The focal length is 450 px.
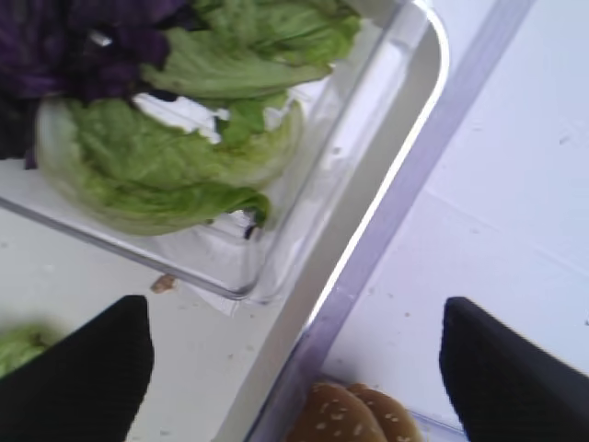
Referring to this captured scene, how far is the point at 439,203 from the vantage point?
23.5cm

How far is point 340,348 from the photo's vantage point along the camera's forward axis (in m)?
0.251

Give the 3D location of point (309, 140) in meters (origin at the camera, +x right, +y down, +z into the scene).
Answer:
(0.006, -0.033, 0.220)

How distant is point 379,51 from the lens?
167 mm

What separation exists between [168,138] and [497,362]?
0.162 meters

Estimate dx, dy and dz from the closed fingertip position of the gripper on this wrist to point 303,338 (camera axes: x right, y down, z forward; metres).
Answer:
(0.004, 0.038, 0.126)

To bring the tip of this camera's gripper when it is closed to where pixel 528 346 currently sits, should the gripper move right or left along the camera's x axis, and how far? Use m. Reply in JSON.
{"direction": "right", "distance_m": 0.047}

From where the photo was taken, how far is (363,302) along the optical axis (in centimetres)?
24.6

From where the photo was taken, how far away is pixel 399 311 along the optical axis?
0.816 ft

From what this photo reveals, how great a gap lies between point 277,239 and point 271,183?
41mm

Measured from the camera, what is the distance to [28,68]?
0.178 m

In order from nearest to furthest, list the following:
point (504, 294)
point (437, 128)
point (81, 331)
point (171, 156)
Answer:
1. point (81, 331)
2. point (171, 156)
3. point (437, 128)
4. point (504, 294)

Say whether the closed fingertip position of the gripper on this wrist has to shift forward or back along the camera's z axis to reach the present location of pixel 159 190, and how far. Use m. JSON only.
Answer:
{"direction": "forward", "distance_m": 0.074}

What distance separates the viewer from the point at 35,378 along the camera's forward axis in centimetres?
7.9

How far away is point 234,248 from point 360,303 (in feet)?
0.247

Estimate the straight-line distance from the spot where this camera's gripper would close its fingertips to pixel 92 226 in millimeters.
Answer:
104

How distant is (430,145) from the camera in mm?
227

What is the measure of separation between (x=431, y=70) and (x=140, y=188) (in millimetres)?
137

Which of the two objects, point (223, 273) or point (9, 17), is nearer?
point (9, 17)

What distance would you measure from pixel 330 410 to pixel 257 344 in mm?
58

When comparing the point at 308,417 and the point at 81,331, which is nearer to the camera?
the point at 81,331

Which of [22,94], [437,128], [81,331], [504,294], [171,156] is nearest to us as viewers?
[81,331]

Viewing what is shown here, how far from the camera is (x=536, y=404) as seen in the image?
0.076 metres

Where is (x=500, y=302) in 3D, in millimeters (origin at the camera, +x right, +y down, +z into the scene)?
(113, 53, 252)

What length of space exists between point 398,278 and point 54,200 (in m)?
0.169

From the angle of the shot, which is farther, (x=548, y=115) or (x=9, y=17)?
(x=548, y=115)

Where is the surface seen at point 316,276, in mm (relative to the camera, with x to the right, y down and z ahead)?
(10, 37, 239)
